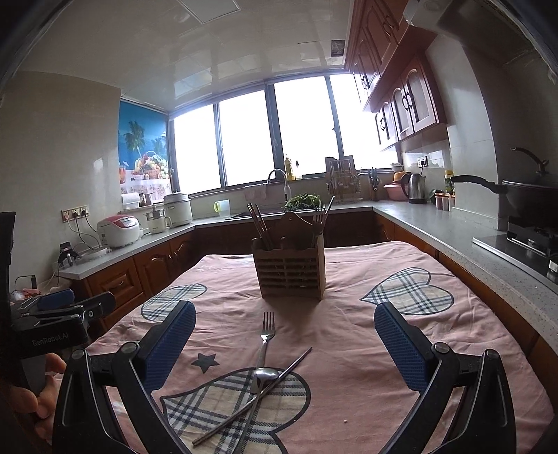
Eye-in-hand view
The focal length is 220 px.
depth at the spot at pixel <135, 109>: 5.2 feet
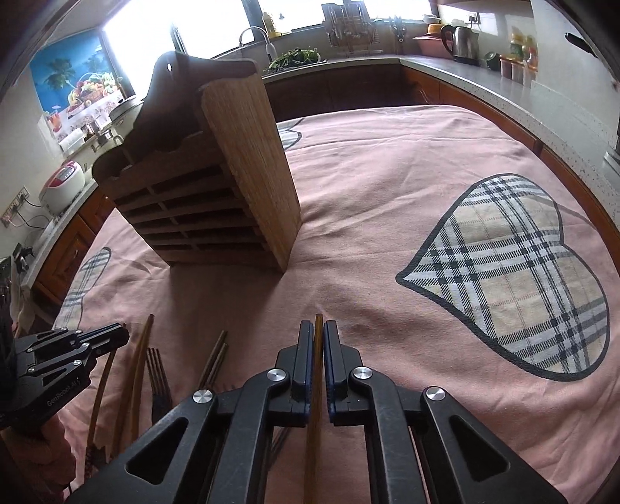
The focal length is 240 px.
depth at the spot at pixel <365, 125>: 1.0 feet
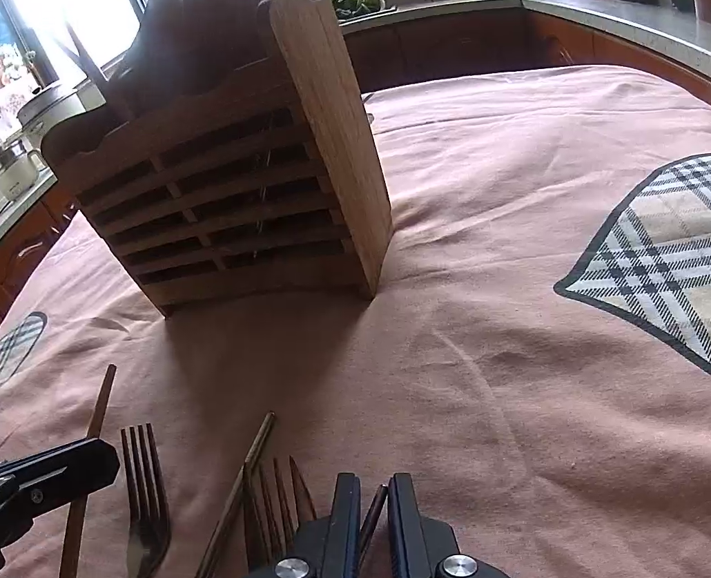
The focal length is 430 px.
depth at the spot at pixel <250, 254>: 0.7 feet
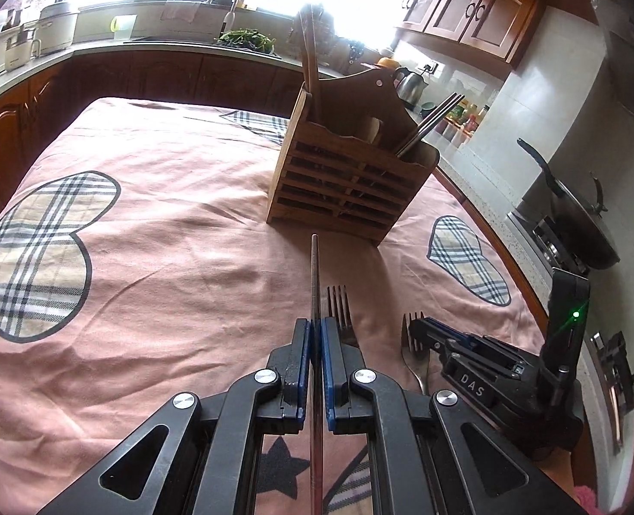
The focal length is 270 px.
depth at the spot at pixel <357, 61>: 4.5 feet
